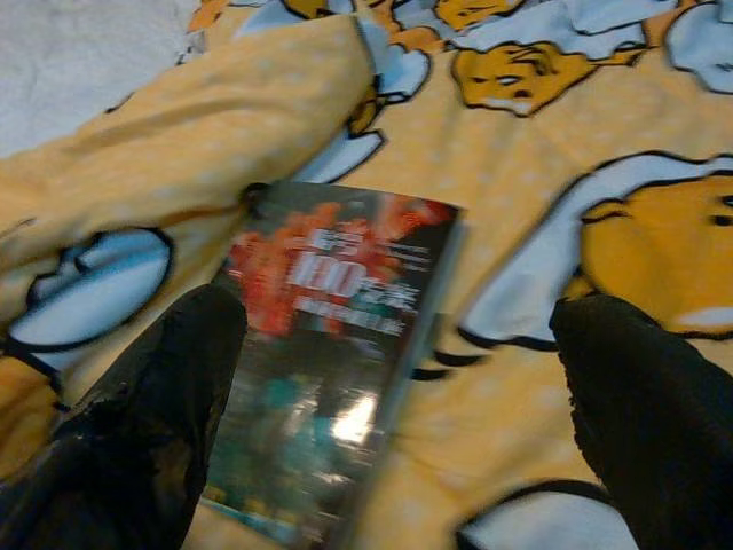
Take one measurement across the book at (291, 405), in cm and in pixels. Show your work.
Real size ≈ 19.2 cm
Edge pixels: (251, 526), (365, 190)
Apparent size = √((365 − 251)² + (526 − 190)²) = 355 px
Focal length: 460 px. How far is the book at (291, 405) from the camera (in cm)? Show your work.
Distance from the camera = focal length × real size / apparent size = 460 × 19.2 / 355 = 24.9 cm
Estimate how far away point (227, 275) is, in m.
0.284
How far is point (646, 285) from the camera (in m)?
0.230
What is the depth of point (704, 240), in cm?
24.2
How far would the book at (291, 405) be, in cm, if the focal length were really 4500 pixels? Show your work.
Distance from the camera = focal length × real size / apparent size = 4500 × 19.2 / 355 = 243.4 cm
